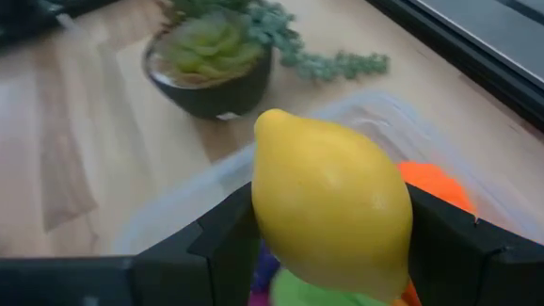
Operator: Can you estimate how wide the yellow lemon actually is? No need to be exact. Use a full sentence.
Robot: The yellow lemon measures 4 centimeters across.
